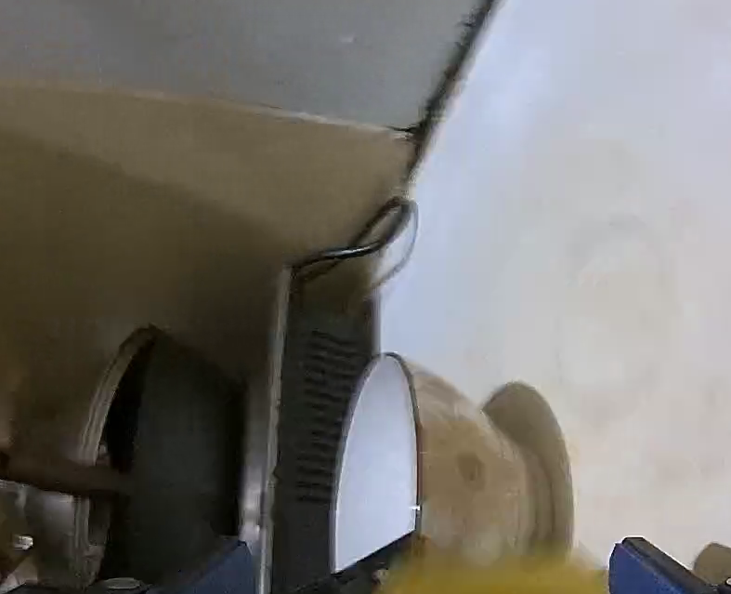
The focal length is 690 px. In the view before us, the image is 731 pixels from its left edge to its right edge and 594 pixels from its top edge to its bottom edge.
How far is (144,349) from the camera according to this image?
18.59 inches

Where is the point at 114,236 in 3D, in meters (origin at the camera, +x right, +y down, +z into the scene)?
(-0.212, -0.054, 0.561)

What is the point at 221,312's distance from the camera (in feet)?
2.167

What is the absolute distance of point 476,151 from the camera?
0.363 m

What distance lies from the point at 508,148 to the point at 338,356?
23.6 centimetres

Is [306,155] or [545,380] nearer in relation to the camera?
[545,380]

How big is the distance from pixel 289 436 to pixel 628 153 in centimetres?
30.0

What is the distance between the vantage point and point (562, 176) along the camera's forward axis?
0.876ft

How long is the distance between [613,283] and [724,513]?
0.092 meters

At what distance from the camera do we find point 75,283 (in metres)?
0.607

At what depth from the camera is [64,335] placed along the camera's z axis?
0.675 meters

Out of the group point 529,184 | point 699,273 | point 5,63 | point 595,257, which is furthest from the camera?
point 5,63

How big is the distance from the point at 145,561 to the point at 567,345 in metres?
0.291

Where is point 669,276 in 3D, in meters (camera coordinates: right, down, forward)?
(0.090, -0.008, 0.193)

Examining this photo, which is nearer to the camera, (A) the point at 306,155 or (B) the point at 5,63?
(B) the point at 5,63

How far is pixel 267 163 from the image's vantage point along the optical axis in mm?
509

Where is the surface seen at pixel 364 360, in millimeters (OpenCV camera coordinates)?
(-1, 48, 526)

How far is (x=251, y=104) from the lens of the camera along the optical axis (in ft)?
1.515

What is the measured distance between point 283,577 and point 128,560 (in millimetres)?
97

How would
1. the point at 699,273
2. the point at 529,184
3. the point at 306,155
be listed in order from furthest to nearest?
the point at 306,155, the point at 529,184, the point at 699,273

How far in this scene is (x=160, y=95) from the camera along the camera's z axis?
0.449 meters

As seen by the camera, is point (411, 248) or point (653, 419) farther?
point (411, 248)

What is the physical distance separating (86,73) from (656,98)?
0.365 meters
